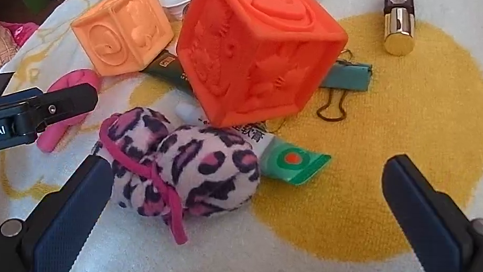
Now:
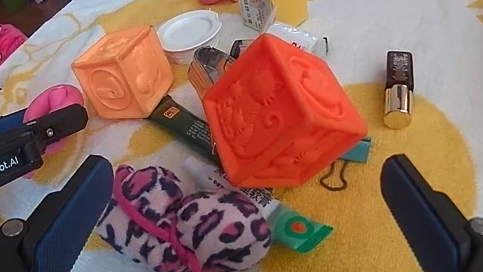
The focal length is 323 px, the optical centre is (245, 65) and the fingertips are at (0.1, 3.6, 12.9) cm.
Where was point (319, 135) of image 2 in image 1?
[287, 51]
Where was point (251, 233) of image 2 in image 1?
[233, 164]
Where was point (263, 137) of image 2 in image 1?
[228, 70]
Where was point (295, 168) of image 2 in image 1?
[281, 95]
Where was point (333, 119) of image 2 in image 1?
[296, 31]
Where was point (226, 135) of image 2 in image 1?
[200, 77]
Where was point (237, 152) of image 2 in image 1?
[213, 91]
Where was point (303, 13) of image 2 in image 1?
out of view
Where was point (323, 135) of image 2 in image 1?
[293, 50]
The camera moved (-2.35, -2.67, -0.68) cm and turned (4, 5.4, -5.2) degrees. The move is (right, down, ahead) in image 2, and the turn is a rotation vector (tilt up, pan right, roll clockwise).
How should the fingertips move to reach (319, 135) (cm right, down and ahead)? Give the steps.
Same point in image 1: (287, 51)
Lens distortion: small
Corrected for the turn = (287, 51) rotated by (-4, -5.4, 5.2) degrees = (256, 76)
Shift in x = 256 - 319 = -63 px
Pixels from centre = 256 - 245 = 11 px
Depth = (focal length · move right - pixels from centre · move ahead) / shift = (323 · (-2.35) - 11 · (-0.68)) / (-63) = (-759.05 - (-7.48)) / (-63) = -751.57 / (-63) = 11.9 cm
Right of the camera = (x - centre x) · depth / focal length = (319 - 245) · 11.9 / 323 = 2.7 cm
Down from the camera = (y - centre y) · depth / focal length = (135 - 65) · 11.9 / 323 = 2.6 cm
From the fingertips = (right, down, depth) - fingertips = (2.7, 2.6, 11.9) - (0.1, 3.6, 12.9) = (2.6, -1.0, -1.0) cm
Would the fingertips close on that exact spot? maybe
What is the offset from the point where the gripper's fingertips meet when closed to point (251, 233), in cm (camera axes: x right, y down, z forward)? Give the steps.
Same point in image 1: (233, 164)
Lens distortion: large, but it has little effect on this depth
Corrected for the turn = (233, 164) rotated by (-4, -5.4, 5.2) degrees = (191, 187)
Shift in x = 191 - 251 = -60 px
Pixels from centre = 191 - 245 = -54 px
Depth = (focal length · move right - pixels from centre · move ahead) / shift = (323 · (-2.35) - (-54) · (-0.68)) / (-60) = (-759.05 - 36.72) / (-60) = -795.77 / (-60) = 13.3 cm
Right of the camera ≈ 0.3 cm
Down from the camera ≈ 7.7 cm
From the fingertips = (right, down, depth) - fingertips = (0.3, 7.7, 13.3) - (0.1, 3.6, 12.9) = (0.2, 4.1, 0.4) cm
Would the fingertips close on that exact spot? no
